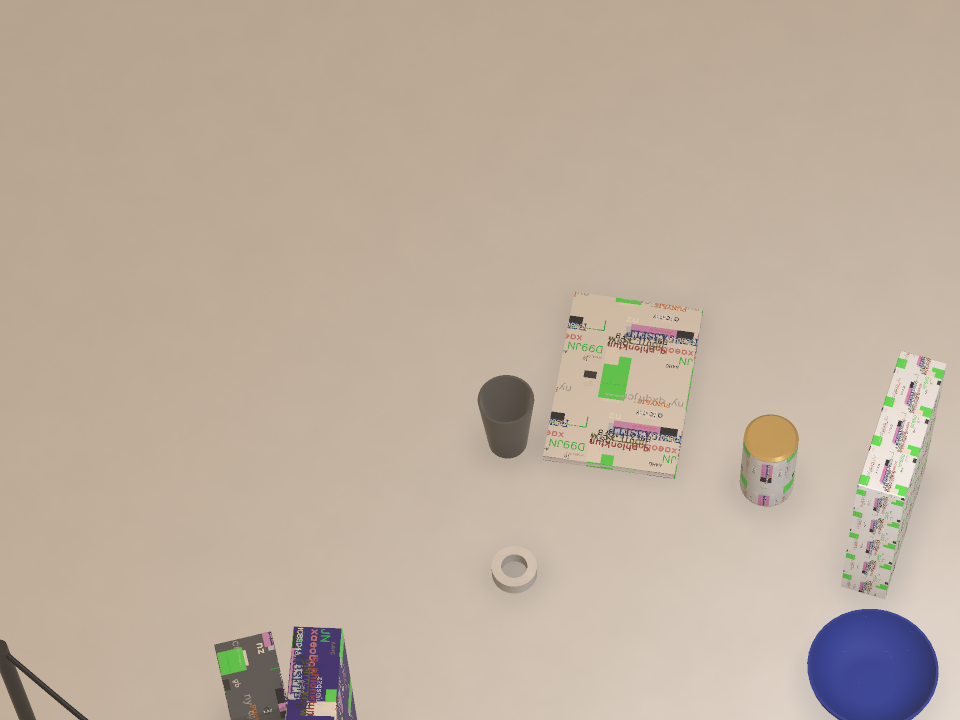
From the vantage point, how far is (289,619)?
143.85 inches

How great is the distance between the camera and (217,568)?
3692 mm

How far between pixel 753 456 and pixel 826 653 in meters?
0.250

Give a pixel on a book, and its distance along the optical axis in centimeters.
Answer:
(623, 385), 379.3 centimeters

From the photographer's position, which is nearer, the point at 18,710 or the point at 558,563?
the point at 18,710

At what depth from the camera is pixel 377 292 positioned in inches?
153.00

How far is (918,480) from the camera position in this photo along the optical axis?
11.919ft

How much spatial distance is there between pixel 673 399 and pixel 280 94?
706 millimetres

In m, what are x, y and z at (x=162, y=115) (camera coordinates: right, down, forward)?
(-0.426, -0.328, 4.038)

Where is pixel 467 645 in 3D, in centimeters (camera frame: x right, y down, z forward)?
(-1.5, 34.4, 362.9)

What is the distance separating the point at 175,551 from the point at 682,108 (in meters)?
0.916

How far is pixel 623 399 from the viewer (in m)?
3.783

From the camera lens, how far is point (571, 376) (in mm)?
3802

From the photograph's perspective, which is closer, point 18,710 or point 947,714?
point 18,710

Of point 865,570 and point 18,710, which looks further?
point 865,570

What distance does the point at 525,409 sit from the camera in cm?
372.6

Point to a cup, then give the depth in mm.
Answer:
(506, 414), 3758 mm

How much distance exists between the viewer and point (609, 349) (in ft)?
12.533

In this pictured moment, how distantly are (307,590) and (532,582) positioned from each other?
0.275 metres
